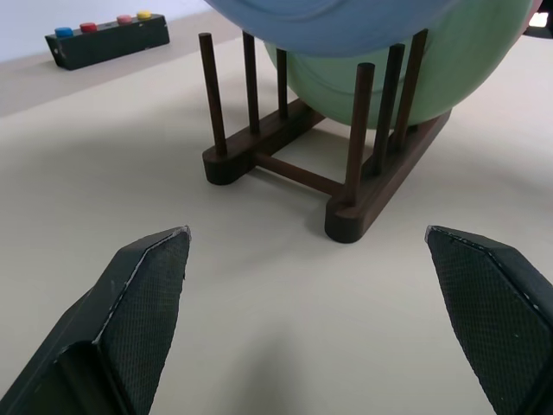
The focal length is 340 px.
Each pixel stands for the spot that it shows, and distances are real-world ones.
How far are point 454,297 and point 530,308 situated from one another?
1.10 inches

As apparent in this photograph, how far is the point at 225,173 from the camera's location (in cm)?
24.3

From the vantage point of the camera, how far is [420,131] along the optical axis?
0.271 metres

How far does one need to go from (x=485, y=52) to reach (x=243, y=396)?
226 mm

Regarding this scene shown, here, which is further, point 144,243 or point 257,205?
point 257,205

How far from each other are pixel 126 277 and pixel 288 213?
0.160 metres

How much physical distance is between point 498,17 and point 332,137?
0.146 metres

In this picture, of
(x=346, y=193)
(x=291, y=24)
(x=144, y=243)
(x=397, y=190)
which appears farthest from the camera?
(x=397, y=190)

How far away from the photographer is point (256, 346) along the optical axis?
0.147 metres

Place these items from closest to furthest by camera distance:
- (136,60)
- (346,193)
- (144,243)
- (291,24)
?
(144,243) < (291,24) < (346,193) < (136,60)

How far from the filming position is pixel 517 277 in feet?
0.219

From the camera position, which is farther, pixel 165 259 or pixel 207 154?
pixel 207 154

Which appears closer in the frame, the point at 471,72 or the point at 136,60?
the point at 471,72

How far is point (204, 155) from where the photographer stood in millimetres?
246

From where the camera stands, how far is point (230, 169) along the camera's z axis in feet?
0.803

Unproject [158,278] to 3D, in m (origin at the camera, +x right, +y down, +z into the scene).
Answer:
(-0.026, 0.016, 0.078)

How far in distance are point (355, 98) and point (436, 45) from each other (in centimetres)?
8.8

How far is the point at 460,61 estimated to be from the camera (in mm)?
207

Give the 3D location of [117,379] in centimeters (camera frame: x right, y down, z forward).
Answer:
(-2.8, 3.0, 6.0)

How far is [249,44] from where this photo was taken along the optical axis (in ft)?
0.704

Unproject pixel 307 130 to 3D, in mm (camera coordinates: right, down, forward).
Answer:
(29, -73, 313)

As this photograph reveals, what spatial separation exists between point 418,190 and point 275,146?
11.5 centimetres

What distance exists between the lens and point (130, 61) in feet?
1.601
